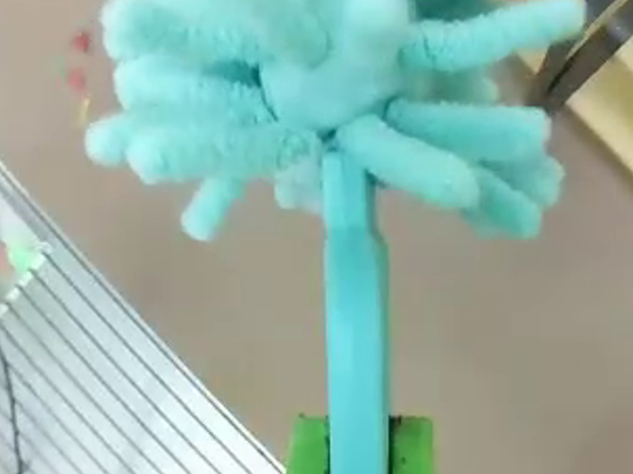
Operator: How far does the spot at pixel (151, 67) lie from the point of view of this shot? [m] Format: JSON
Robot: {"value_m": 0.118}
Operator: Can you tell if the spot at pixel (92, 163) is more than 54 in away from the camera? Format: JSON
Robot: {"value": false}
